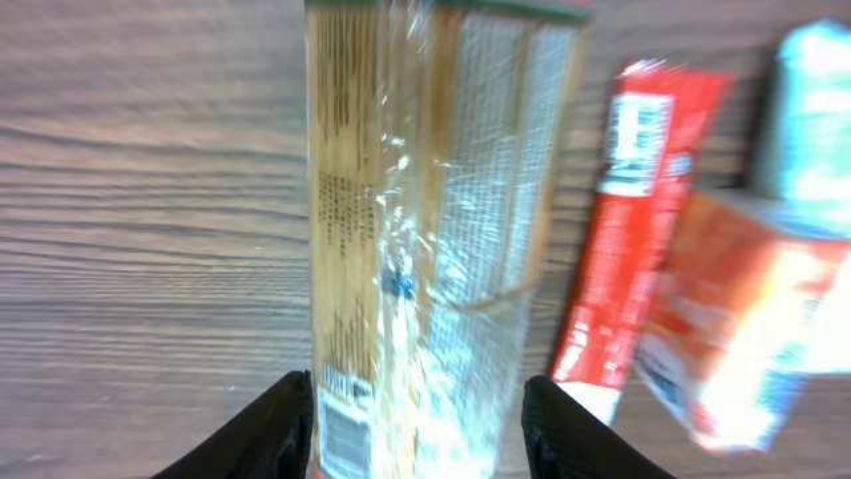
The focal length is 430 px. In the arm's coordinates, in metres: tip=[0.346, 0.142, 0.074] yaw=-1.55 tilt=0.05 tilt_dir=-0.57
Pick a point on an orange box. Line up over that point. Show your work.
Orange box: pixel (754, 260)
Spot straight below the gripper: (418, 302)
Error right in the image ≈ 0.090 m
Error up in the image ≈ 0.020 m
Image right, in the arm's axes = (cos(yaw), sin(yaw)) = (cos(-1.55), sin(-1.55)) = (0.021, -1.000)
Image up, in the arm's axes = (-sin(yaw), cos(yaw)) = (1.000, 0.021)
Move = error right * image right + error up * image up = 0.090 * (0.021, -1.000) + 0.020 * (1.000, 0.021) = (0.022, -0.090) m
New position = tip + move = (0.346, 0.142) + (0.022, -0.090) = (0.368, 0.052) m
Distance to move = sqrt(0.022^2 + (-0.090)^2) = 0.093 m
Lined up before the move (within 0.02 m)? 0.093 >= 0.02, so no
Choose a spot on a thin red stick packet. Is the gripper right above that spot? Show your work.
Thin red stick packet: pixel (666, 100)
Spot straight below the gripper: (418, 302)
Error right in the image ≈ 0.080 m
Error up in the image ≈ 0.058 m
Image right, in the arm's axes = (cos(yaw), sin(yaw)) = (cos(-1.55), sin(-1.55)) = (0.021, -1.000)
Image up, in the arm's axes = (-sin(yaw), cos(yaw)) = (1.000, 0.021)
Move = error right * image right + error up * image up = 0.080 * (0.021, -1.000) + 0.058 * (1.000, 0.021) = (0.060, -0.079) m
New position = tip + move = (0.346, 0.142) + (0.060, -0.079) = (0.406, 0.063) m
Distance to move = sqrt(0.060^2 + (-0.079)^2) = 0.099 m
Lined up (within 0.02 m)? 0.099 >= 0.02, so no
